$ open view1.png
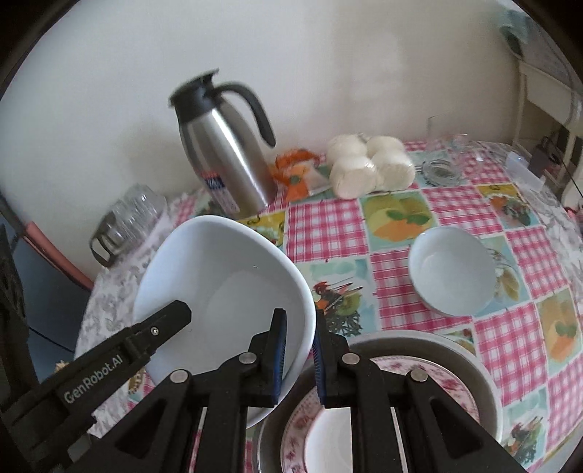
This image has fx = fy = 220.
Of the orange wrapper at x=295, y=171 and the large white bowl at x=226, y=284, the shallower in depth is the large white bowl.
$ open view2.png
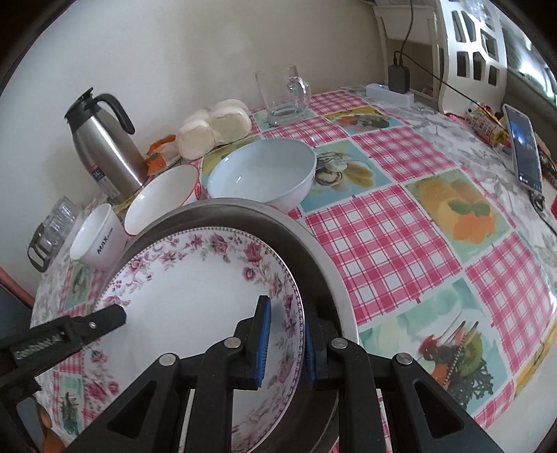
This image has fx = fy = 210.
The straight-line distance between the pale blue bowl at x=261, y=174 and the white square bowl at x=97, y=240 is 25.2 cm.
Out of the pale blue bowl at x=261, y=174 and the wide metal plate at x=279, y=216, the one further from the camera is the pale blue bowl.
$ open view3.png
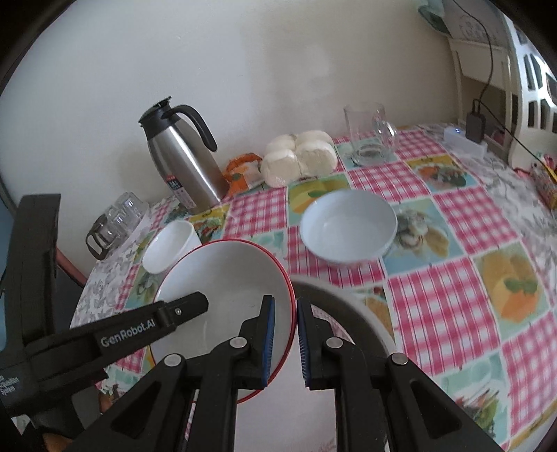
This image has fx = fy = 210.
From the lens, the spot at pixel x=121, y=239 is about 54.7 cm away.
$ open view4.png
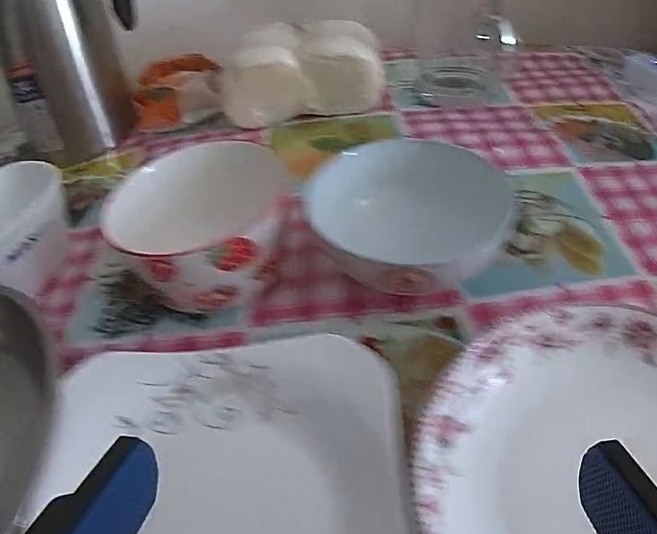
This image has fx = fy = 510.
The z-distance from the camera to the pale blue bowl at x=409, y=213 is 29.8 cm.
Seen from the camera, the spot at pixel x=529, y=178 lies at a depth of 36.0 cm.
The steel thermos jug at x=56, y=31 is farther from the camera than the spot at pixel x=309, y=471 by 18.5 cm.
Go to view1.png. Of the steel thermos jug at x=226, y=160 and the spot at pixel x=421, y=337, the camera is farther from the steel thermos jug at x=226, y=160.
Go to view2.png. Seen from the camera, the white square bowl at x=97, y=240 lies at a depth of 22.2 cm.
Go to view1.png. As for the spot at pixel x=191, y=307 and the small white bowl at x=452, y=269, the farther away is the small white bowl at x=452, y=269.
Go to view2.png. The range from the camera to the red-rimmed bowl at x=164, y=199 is 25.8 cm.
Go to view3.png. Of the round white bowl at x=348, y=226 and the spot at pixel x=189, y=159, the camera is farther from the spot at pixel x=189, y=159.
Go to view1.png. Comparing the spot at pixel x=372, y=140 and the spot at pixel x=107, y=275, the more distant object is the spot at pixel x=107, y=275.
